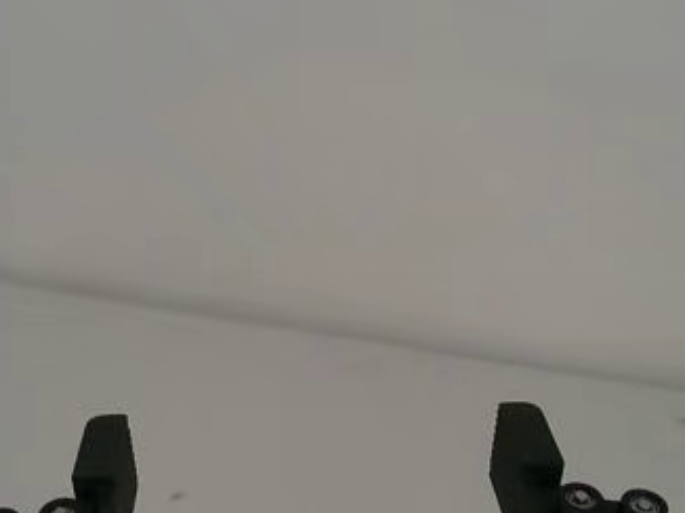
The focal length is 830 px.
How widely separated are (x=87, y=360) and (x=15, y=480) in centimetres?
9.3

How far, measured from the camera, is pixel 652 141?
396 mm

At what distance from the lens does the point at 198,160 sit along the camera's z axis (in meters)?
0.437

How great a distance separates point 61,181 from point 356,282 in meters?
0.172

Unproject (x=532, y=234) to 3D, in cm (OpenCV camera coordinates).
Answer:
(9.5, -1.0, 42.7)

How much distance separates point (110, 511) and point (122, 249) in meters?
0.337

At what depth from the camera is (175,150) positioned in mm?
436

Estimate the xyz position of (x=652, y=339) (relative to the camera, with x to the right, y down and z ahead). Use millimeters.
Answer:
(163, 45, 444)

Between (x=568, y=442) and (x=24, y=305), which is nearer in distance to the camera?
(x=568, y=442)

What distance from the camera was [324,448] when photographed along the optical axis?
378 mm

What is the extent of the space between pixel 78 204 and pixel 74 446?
0.503ft

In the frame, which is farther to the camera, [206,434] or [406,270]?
[406,270]

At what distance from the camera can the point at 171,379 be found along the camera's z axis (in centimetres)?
41.4

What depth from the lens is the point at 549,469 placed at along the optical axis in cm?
15.3

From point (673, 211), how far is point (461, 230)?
100mm

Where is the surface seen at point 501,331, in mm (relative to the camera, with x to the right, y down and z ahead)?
(86, 41, 454)

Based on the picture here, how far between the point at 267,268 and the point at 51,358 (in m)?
0.126

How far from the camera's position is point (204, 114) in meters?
0.425

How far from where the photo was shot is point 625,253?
0.424 meters

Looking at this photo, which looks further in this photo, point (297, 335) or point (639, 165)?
point (297, 335)

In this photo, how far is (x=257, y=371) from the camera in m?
0.428
